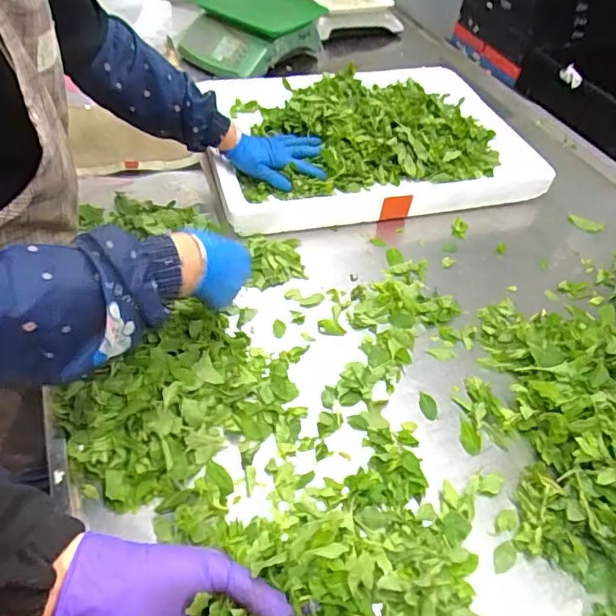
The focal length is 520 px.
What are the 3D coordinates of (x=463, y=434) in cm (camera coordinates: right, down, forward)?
(18.8, 15.4, 63.0)

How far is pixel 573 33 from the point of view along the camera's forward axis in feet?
5.64

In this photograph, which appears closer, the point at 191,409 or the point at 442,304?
the point at 191,409

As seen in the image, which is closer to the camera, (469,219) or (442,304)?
(442,304)

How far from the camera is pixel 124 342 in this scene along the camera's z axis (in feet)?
1.64

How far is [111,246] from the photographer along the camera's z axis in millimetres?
469

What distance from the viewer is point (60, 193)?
556mm

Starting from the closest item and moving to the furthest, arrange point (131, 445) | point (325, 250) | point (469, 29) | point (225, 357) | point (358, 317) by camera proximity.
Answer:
point (131, 445) < point (225, 357) < point (358, 317) < point (325, 250) < point (469, 29)

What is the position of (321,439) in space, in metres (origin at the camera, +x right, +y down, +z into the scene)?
(0.016, 0.154, 0.610)

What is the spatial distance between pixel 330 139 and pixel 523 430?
1.894 feet

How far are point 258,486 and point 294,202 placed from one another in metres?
0.48

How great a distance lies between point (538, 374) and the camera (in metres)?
0.67

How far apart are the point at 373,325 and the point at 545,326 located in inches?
9.20

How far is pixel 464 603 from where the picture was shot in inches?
19.20

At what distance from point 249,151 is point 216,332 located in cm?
34.8

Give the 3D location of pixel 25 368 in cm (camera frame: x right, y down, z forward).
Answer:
(-23.9, 5.1, 43.9)

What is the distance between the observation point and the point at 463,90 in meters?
1.13

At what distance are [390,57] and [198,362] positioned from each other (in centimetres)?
127.3

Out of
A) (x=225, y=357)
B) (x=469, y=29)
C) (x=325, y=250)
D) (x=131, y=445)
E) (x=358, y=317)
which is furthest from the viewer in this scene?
(x=469, y=29)

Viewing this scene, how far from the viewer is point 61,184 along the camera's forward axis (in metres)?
0.54

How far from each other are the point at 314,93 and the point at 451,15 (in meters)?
1.57

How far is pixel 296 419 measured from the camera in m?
0.62
